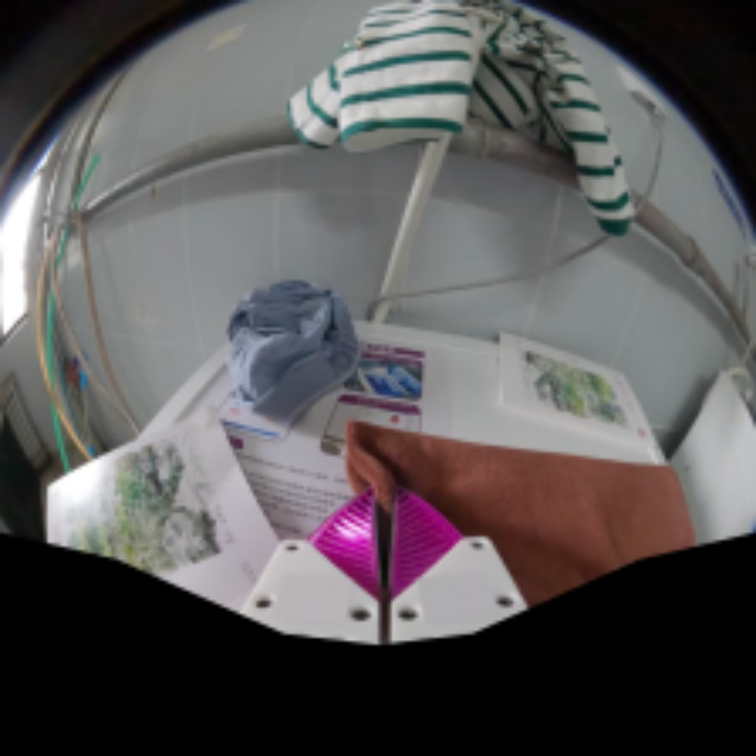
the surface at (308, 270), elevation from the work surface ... 6 centimeters
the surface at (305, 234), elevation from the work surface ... 11 centimeters
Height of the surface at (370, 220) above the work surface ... 14 centimeters
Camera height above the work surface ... 18 centimeters
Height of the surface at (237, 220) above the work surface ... 14 centimeters
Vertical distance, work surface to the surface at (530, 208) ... 21 centimeters
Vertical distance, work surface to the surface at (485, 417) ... 0 centimeters
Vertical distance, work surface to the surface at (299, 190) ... 18 centimeters
